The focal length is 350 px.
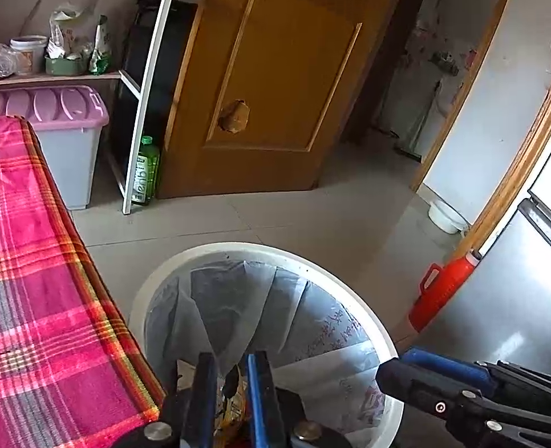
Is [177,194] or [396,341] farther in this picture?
[177,194]

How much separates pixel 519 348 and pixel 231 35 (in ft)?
3.496

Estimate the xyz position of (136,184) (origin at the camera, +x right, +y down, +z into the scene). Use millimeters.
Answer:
(-440, -135, 1058)

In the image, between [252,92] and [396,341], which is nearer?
[396,341]

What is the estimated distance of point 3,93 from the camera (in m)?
0.814

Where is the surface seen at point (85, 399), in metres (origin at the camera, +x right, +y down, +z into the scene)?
(-0.090, 0.083, 0.135)

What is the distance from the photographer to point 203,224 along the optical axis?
3.817 feet

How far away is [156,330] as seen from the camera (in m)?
0.284

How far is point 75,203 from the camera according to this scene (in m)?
0.958

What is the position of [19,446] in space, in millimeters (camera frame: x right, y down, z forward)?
(-111, 95, 100)

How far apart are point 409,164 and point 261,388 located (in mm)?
3271

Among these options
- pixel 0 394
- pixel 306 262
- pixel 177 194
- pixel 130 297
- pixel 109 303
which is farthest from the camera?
pixel 177 194

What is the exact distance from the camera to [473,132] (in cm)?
203.3

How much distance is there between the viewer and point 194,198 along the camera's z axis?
126.4 cm

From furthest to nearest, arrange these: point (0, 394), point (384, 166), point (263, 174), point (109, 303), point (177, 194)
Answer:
1. point (384, 166)
2. point (263, 174)
3. point (177, 194)
4. point (109, 303)
5. point (0, 394)

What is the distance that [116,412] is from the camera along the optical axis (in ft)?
0.447

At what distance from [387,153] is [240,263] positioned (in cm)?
290.6

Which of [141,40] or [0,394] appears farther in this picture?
[141,40]

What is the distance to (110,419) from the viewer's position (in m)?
0.133

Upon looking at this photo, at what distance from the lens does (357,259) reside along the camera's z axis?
135.4 cm

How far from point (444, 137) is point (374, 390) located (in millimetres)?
2320

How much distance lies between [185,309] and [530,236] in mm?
563

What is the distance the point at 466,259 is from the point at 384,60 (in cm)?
213.2
